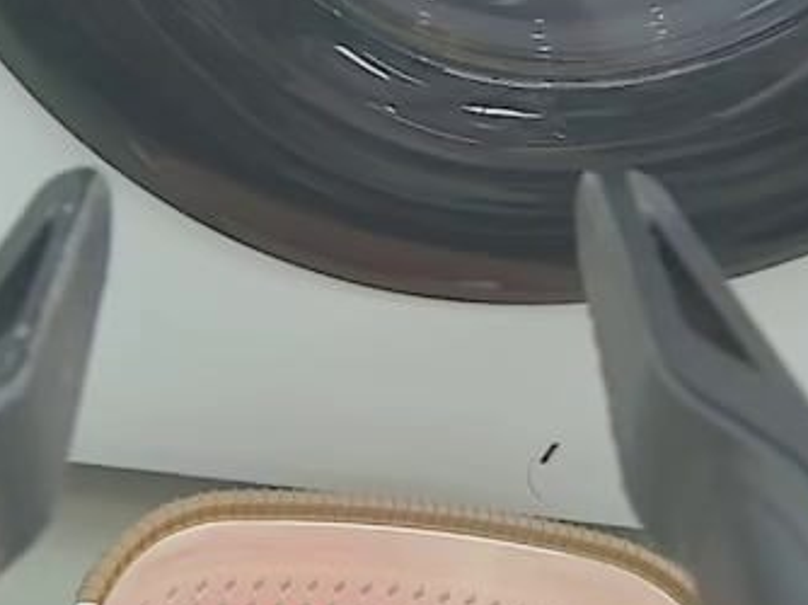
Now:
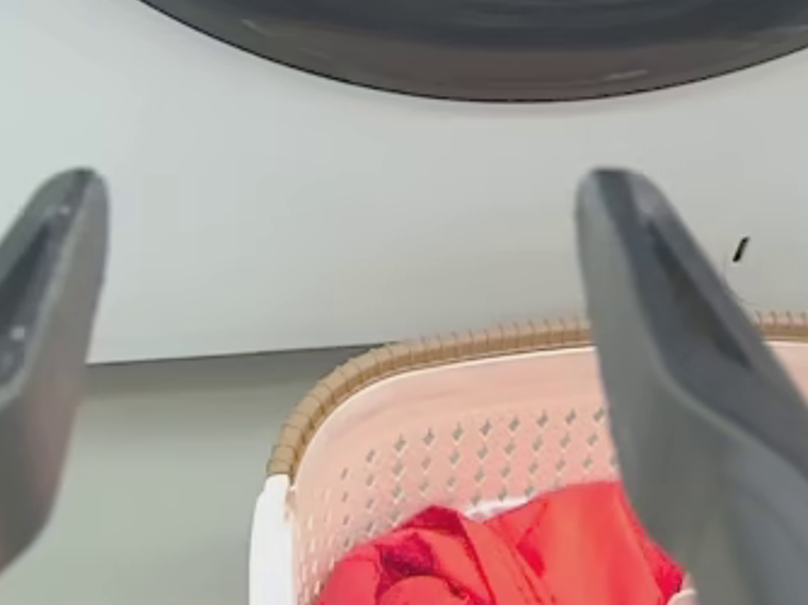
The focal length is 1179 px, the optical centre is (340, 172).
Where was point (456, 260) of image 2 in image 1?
[290, 410]
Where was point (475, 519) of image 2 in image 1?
out of view
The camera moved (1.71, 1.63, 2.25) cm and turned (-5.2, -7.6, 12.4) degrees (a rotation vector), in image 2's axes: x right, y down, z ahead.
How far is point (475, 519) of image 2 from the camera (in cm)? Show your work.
Same point in image 1: out of view, so can't triangulate
Depth by eye ~ 49.6 cm
